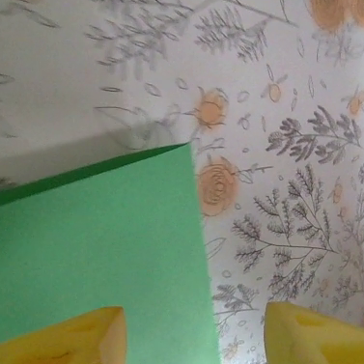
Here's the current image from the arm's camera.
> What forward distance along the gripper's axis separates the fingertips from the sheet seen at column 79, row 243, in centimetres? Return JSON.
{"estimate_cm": 3.8}
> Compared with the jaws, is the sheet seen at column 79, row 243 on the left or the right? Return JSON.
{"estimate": "left"}
